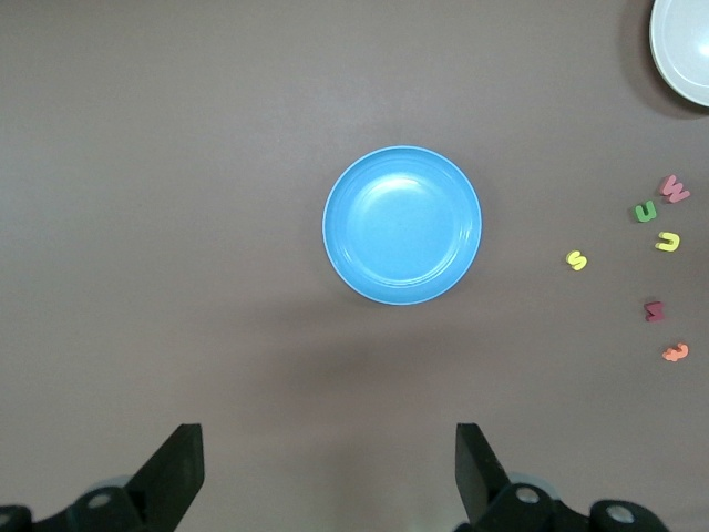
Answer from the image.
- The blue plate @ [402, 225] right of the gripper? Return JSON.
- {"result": true}
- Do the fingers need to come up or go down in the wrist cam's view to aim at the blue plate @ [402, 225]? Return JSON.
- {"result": "up"}
